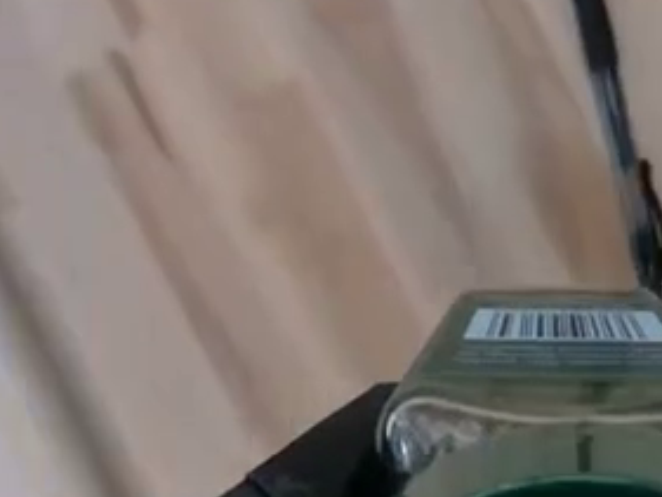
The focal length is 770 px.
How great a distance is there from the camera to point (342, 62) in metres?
0.292

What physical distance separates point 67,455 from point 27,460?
0.019 meters

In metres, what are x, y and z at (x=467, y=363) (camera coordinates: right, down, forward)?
(0.016, 0.014, 0.088)

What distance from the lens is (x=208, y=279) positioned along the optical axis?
0.318 metres

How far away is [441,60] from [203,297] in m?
0.132

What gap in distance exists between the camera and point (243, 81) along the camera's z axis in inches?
11.97

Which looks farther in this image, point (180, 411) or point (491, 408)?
point (180, 411)

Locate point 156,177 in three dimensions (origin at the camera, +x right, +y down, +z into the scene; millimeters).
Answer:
(-66, -27, 319)

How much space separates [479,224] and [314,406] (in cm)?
9.9

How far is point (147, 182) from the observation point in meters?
0.320

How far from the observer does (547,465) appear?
0.194 feet

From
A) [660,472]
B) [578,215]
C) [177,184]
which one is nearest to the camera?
[660,472]

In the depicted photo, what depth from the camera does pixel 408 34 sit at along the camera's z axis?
0.284 metres

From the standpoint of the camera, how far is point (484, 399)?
7.8 centimetres

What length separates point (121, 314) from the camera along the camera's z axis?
330 millimetres

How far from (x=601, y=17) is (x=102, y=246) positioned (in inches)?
8.38

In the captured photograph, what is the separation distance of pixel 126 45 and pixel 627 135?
0.635 ft

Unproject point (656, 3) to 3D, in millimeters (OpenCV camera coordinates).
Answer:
(114, -87, 256)

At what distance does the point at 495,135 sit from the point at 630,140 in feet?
0.161

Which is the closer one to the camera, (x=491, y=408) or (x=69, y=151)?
(x=491, y=408)

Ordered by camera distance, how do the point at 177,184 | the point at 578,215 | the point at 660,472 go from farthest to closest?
1. the point at 177,184
2. the point at 578,215
3. the point at 660,472

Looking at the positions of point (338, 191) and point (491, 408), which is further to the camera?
point (338, 191)

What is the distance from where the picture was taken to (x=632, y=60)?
0.260 meters
